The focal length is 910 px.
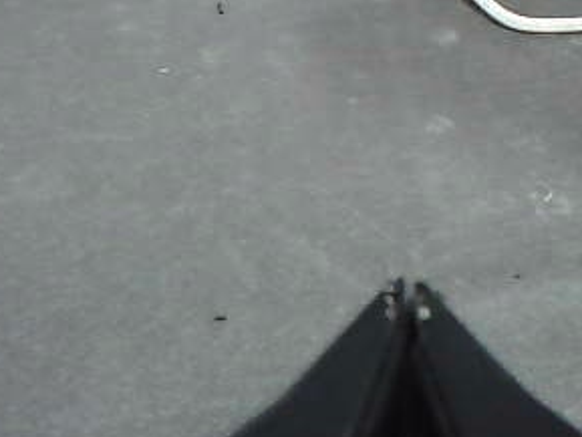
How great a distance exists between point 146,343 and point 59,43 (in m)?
0.233

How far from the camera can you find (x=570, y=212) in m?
0.340

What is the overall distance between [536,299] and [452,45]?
0.625 ft

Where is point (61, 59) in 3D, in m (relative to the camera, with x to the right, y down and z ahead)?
(-0.115, -0.081, 0.476)

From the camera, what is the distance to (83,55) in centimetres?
47.6

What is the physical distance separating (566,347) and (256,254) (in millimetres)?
116

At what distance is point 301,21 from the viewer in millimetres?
491

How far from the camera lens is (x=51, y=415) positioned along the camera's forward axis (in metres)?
0.291

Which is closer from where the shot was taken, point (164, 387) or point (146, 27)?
point (164, 387)

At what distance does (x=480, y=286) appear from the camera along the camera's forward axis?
1.028 ft

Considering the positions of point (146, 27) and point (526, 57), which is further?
point (146, 27)

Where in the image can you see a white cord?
(484, 3)

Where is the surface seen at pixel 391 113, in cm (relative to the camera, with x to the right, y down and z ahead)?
(4.5, -4.7, 40.8)

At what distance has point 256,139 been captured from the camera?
0.400 metres

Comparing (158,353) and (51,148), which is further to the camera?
(51,148)

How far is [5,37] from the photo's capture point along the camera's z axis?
50.0 centimetres

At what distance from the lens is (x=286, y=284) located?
1.066 feet

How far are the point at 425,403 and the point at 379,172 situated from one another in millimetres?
274
